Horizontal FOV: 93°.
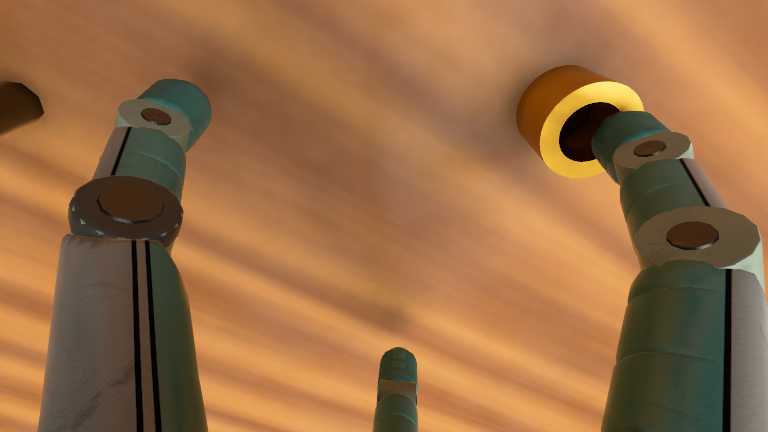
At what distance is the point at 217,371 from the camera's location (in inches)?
9.02

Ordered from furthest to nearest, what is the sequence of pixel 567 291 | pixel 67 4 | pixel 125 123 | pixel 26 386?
pixel 26 386 → pixel 567 291 → pixel 67 4 → pixel 125 123

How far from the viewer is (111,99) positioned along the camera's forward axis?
0.139m

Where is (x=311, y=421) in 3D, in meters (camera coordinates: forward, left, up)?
(0.260, 0.051, -0.146)

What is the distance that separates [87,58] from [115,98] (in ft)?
0.048

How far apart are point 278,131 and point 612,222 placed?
0.499 ft

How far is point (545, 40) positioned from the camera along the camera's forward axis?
127mm

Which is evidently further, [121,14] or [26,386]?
[26,386]

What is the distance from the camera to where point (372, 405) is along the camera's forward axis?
0.815 ft

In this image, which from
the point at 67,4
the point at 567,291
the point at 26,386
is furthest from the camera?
the point at 26,386

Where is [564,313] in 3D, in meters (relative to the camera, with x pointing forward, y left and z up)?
(0.199, -0.098, -0.053)

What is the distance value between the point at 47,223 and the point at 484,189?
200 millimetres

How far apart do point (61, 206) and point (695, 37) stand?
26.1 centimetres

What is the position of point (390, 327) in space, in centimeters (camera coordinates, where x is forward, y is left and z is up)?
(20.6, -0.4, -6.3)

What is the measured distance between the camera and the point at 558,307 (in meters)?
0.197

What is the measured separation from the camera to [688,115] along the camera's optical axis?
140mm

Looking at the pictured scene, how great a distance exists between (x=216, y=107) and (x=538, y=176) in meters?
0.133

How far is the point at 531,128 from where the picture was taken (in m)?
0.126

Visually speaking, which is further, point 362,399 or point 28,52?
point 362,399

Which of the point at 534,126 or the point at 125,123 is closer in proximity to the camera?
the point at 125,123

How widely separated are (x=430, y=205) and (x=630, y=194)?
8.6cm

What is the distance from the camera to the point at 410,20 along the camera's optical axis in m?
0.124

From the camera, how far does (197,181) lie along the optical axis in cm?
15.7
